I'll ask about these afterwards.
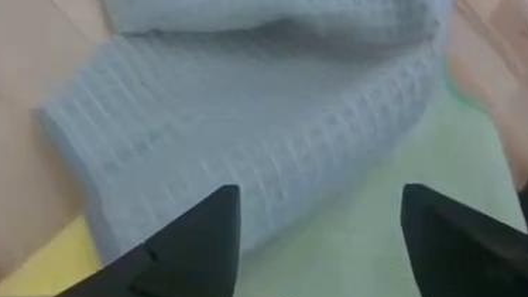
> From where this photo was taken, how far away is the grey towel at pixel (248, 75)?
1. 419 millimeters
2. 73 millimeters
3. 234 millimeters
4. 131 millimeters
3
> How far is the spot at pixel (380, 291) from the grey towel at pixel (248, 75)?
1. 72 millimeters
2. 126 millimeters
2
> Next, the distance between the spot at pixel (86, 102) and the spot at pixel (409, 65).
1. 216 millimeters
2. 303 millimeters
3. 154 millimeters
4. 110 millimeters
3
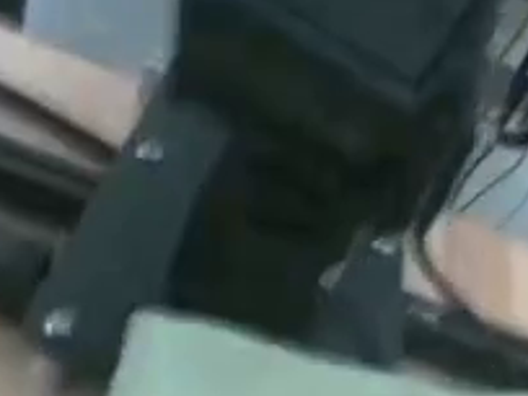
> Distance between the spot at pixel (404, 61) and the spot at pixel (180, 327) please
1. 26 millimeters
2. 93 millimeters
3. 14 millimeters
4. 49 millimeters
2
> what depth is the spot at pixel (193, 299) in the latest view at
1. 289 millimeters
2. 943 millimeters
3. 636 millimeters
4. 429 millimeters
1
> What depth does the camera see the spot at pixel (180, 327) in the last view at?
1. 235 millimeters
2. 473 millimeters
1
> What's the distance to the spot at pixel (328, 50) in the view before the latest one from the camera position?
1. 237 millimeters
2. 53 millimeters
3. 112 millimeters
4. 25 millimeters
1
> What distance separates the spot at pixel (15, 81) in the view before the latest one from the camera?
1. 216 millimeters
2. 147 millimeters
1
